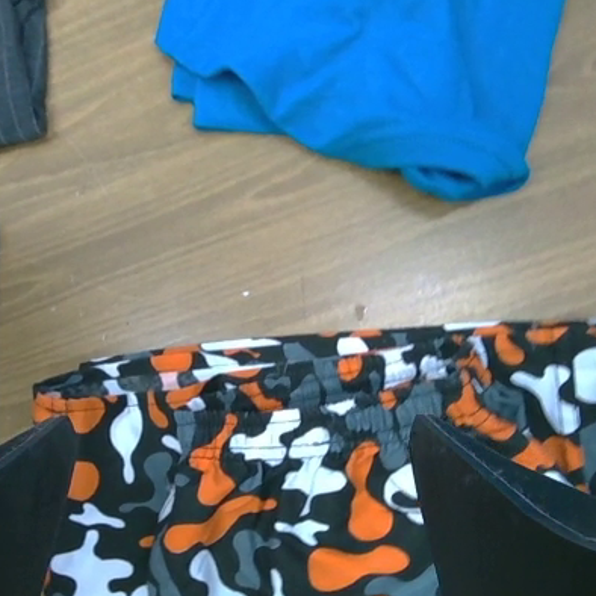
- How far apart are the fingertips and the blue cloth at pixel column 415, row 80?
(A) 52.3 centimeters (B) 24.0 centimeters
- B
